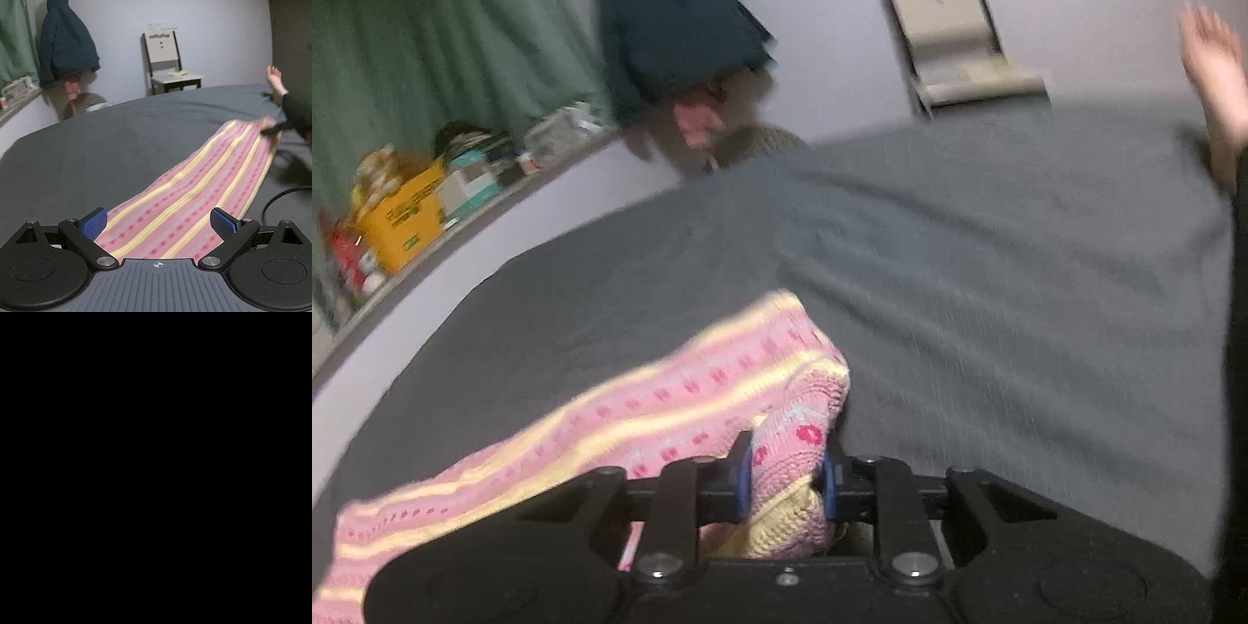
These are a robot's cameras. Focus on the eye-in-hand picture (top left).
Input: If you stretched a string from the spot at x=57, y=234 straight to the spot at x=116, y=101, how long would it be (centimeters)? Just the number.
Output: 195.5
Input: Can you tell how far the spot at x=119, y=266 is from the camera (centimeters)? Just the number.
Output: 5.8
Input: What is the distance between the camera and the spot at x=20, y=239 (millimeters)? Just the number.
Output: 67
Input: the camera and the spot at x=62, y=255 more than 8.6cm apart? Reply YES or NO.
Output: NO
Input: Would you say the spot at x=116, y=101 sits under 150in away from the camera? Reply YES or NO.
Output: YES
